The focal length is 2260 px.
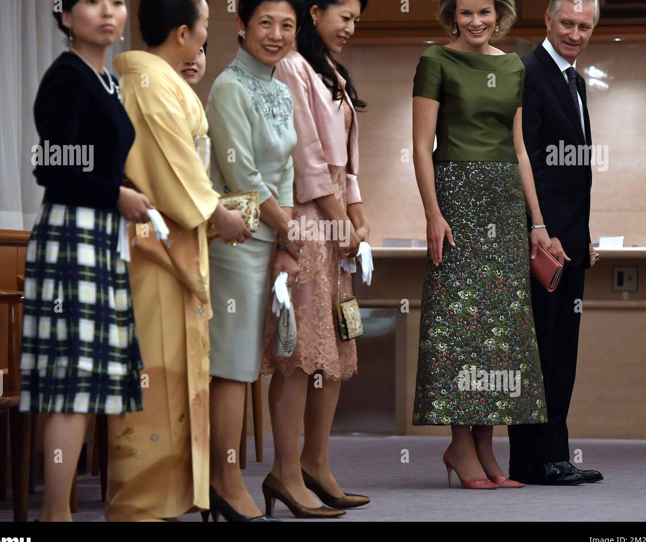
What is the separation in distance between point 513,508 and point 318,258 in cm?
98

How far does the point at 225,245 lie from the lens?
556cm

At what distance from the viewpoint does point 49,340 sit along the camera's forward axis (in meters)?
4.45

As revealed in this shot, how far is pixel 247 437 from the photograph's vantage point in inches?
412

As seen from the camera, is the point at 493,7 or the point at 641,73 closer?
the point at 493,7

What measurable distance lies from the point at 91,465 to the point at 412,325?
9.15ft

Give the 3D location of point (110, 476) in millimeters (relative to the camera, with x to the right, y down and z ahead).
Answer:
(-468, 452, 4974)

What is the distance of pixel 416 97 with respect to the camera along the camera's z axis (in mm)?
7240

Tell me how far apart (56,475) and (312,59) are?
7.31 feet

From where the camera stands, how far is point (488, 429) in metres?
7.35

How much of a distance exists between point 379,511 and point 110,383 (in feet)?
6.28

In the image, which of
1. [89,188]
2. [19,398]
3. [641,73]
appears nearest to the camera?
[89,188]

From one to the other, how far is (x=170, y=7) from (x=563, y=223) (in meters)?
2.72

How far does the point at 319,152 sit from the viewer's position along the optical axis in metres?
6.07

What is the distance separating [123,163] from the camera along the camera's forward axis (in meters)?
4.64

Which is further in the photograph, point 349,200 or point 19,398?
point 349,200

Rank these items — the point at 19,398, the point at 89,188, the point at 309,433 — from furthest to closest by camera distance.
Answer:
the point at 309,433 → the point at 19,398 → the point at 89,188

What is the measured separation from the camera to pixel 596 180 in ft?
37.8

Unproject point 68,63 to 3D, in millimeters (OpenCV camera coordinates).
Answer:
(-504, -410, 4473)

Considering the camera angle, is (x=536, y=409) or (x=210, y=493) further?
(x=536, y=409)

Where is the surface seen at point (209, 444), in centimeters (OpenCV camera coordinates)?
(-27, 41, 535)

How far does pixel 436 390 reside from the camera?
7.14 meters

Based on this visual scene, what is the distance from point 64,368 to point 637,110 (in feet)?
24.4
